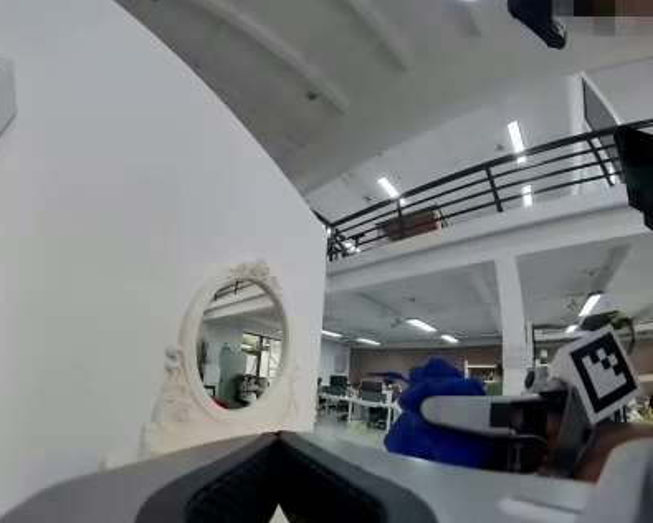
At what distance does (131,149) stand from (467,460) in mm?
1256

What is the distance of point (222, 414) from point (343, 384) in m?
5.065

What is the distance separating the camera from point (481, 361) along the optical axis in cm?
551.1

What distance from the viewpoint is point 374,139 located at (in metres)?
4.468

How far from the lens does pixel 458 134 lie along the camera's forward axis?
13.838 feet

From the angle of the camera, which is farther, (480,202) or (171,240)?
(480,202)

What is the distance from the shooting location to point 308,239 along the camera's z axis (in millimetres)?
1487

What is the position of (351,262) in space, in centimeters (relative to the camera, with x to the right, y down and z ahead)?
(36.6, 0.8, 374.9)

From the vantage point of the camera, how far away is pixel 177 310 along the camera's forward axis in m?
0.804

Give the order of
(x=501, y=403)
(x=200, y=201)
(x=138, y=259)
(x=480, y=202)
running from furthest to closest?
1. (x=480, y=202)
2. (x=200, y=201)
3. (x=138, y=259)
4. (x=501, y=403)

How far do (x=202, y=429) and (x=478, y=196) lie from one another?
3.841 meters

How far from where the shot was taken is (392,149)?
466.0 centimetres

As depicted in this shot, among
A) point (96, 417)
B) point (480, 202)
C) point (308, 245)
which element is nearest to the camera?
point (96, 417)

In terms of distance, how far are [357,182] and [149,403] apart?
17.603 ft

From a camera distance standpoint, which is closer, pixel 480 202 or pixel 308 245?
pixel 308 245

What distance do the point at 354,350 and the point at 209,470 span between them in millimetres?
6058

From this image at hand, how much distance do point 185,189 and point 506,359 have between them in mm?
2872

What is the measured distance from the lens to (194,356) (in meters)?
0.763

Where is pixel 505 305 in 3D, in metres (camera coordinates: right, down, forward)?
(1.795, 0.363, 2.302)

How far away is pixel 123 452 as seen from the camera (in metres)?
0.493

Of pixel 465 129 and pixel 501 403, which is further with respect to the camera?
pixel 465 129

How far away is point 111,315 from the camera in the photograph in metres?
0.620

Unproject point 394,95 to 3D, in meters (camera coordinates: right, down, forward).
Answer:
(1.191, -2.776, 3.982)
